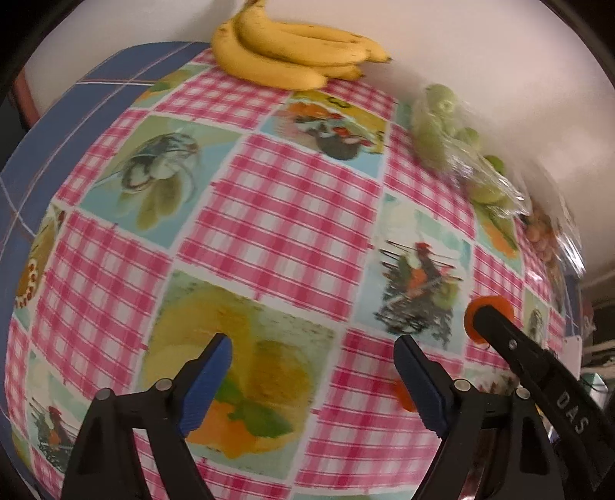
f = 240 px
**Is pixel <233, 374> farther from the camera than pixel <176, 98>, or is it the other way around?**
pixel <176, 98>

**Depth reading at pixel <385, 124>?**
23.1 cm

**camera to pixel <312, 286> longer than camera to pixel <452, 439>? Write 1 for yes and 0 for no.**
1

**Give me the depth of pixel <194, 104>.**
17.2 cm

**What's the depth of pixel <232, 147> in this frame?**
16.7 cm

